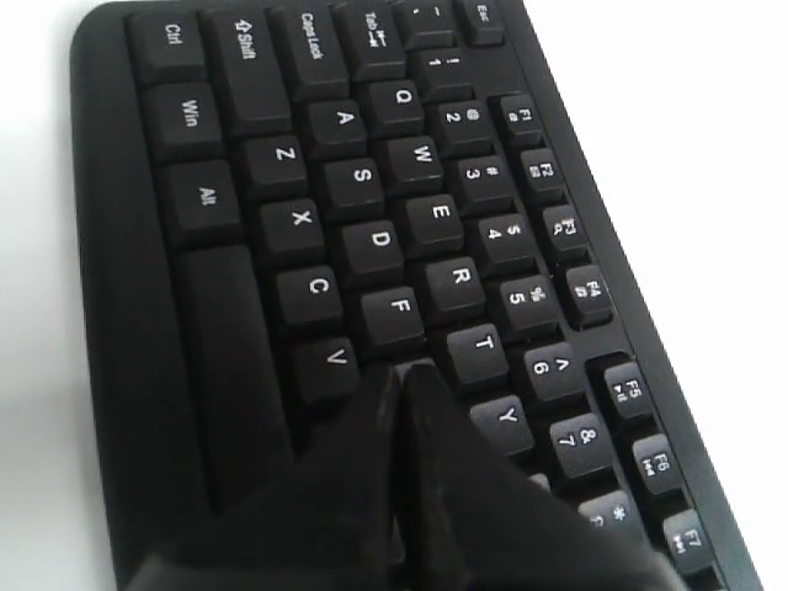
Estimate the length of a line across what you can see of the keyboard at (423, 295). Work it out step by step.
Actual size ~ 14.8 cm
Opposite edges: (84, 295), (639, 295)
Size in pixels = 639 - 84 = 555 px
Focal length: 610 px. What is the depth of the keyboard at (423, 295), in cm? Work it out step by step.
Distance from the camera = focal length * actual size / size in pixels = 610 * 14.8 / 555 = 16.3 cm
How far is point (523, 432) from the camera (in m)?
0.150
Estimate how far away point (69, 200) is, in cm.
16.1
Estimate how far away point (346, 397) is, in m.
0.143
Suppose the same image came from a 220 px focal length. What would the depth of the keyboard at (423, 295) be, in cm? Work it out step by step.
Distance from the camera = focal length * actual size / size in pixels = 220 * 14.8 / 555 = 5.9 cm
